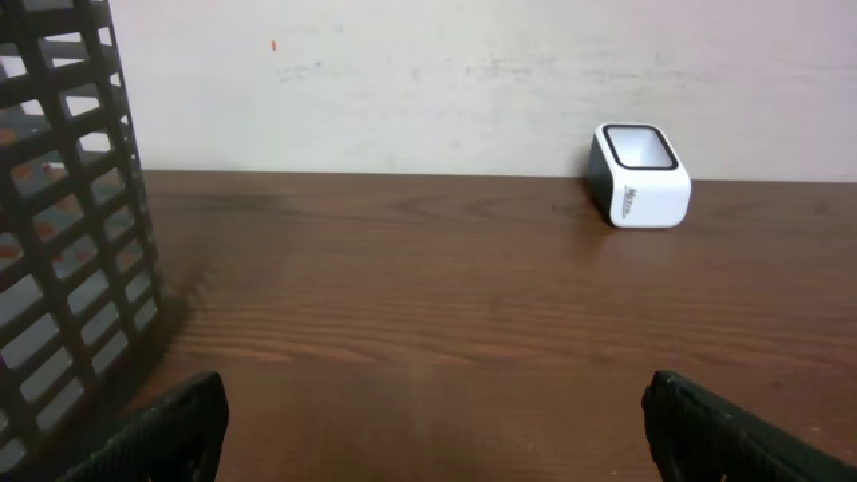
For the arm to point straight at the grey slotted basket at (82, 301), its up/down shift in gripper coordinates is 0.062 meters down.
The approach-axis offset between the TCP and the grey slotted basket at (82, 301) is 0.127 meters.
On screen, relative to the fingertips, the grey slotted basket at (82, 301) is higher.
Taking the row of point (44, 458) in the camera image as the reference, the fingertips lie above it.
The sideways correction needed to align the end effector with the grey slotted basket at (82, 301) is 0.192 meters to the left.
